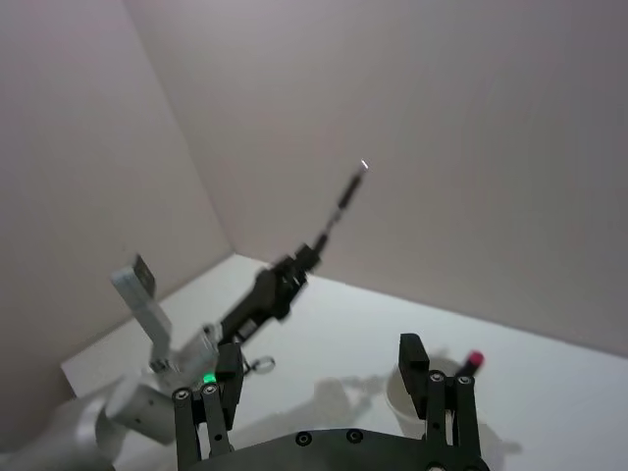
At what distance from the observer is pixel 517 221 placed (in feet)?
1.570

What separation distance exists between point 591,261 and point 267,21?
21.68 inches

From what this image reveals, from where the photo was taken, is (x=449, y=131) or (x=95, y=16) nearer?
(x=449, y=131)

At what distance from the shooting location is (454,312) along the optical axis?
0.640 metres

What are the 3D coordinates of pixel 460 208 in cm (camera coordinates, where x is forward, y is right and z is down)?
(52.7, 20.4, -3.7)

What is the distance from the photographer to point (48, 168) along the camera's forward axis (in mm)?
793

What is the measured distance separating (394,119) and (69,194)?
0.707 m

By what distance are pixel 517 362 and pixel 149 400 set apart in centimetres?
46.9

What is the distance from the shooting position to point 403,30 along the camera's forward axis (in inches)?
17.63

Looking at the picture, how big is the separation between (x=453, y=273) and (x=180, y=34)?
68.6cm

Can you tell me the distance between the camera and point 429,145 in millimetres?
509

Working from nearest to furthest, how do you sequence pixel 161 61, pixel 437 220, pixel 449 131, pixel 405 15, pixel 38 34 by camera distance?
pixel 405 15 < pixel 449 131 < pixel 437 220 < pixel 38 34 < pixel 161 61

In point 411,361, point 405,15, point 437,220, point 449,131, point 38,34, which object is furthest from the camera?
point 38,34

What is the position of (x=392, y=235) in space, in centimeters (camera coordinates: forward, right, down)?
(65.3, 13.6, 0.0)

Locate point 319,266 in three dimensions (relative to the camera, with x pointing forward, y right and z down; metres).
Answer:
(0.858, 0.018, 0.068)

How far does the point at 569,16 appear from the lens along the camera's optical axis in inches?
13.23

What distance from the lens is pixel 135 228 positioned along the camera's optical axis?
93.3 centimetres

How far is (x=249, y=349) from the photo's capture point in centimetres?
70.8

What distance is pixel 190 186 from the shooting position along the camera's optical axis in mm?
1016

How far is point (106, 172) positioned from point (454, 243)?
0.755m

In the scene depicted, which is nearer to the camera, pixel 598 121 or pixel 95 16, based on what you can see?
pixel 598 121

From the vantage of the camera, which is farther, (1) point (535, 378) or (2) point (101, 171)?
(2) point (101, 171)

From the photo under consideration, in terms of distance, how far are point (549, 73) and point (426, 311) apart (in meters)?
0.414
